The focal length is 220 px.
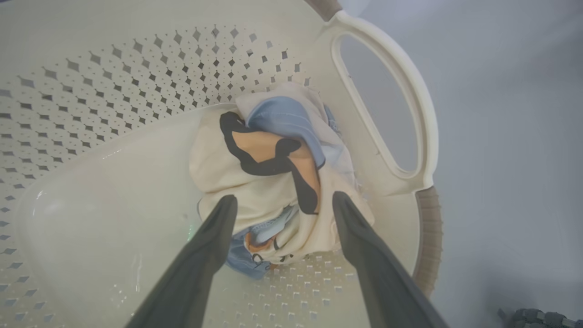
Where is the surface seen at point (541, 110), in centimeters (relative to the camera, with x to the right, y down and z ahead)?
(50.4, -9.6, 42.9)

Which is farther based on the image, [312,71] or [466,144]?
[466,144]

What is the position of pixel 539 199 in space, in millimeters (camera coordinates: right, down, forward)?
(453, 73, 389)

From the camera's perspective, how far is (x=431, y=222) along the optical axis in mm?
146

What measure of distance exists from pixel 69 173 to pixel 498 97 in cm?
60.1

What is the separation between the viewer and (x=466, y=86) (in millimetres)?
374

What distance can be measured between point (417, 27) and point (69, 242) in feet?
1.70

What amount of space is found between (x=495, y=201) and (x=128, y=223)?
19.69 inches

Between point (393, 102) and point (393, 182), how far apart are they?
0.21 m

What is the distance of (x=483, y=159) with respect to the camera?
0.36 metres

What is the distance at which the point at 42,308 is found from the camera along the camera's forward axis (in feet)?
0.49

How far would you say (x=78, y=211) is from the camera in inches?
7.39

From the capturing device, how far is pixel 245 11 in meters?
0.13

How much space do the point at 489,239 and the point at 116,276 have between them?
1.581 ft

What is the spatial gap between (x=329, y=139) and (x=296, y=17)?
0.08 meters

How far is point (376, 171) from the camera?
16.8cm

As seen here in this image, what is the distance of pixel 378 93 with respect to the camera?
31.8cm

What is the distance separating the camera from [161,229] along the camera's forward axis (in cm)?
22.0

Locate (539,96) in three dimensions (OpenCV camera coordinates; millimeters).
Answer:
(508, -127, 436)

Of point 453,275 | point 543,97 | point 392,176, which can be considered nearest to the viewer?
point 392,176

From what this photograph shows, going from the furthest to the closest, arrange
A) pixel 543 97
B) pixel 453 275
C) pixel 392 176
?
pixel 543 97
pixel 453 275
pixel 392 176

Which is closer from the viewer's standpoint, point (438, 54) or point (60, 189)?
point (60, 189)

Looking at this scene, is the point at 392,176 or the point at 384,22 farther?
the point at 384,22
